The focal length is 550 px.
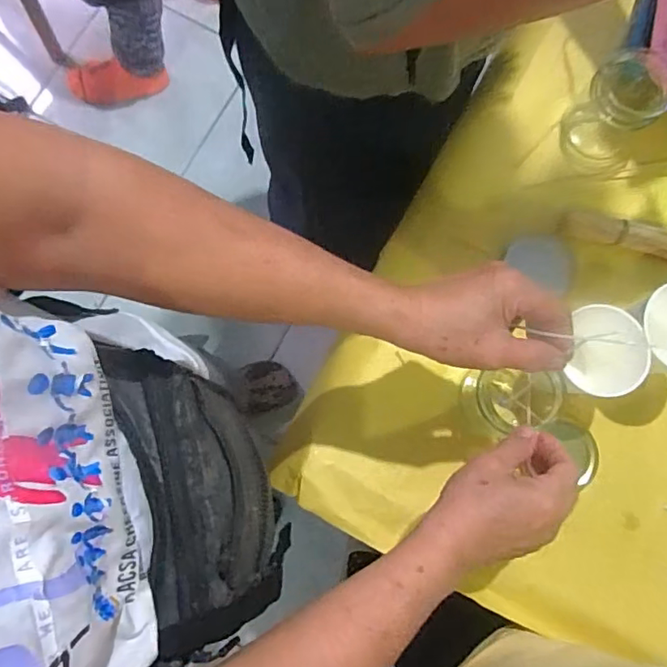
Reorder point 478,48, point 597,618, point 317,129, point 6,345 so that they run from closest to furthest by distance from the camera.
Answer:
point 6,345, point 597,618, point 478,48, point 317,129

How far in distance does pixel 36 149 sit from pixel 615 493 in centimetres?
52.3

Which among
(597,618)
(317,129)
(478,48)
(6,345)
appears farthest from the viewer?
(317,129)

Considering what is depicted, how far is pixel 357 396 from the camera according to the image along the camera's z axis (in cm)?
50.7

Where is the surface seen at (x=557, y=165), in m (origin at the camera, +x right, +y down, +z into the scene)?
(0.220, -0.165, 0.557)

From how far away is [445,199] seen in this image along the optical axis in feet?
1.875

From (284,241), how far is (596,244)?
1.156 ft

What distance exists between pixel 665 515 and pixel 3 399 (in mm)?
536

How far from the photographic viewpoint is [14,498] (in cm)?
22.9

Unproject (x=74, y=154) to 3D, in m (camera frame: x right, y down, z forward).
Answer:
(-0.126, -0.086, 0.264)

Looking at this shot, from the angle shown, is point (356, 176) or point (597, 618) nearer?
point (597, 618)

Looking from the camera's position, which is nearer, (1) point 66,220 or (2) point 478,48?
(1) point 66,220

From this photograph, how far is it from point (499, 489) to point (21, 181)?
0.333 metres

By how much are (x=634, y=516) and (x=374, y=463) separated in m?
0.239

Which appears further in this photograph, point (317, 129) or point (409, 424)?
point (317, 129)

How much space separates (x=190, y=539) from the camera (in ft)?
1.124

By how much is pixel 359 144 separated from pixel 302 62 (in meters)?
0.162

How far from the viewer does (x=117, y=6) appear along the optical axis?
97.9 cm

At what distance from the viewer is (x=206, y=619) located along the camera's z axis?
336 mm

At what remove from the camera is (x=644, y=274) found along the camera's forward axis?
1.776 ft

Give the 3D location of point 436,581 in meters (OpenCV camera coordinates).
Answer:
(0.064, 0.155, 0.335)

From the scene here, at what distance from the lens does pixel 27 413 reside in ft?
0.816

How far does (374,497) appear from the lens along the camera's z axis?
49.2 centimetres
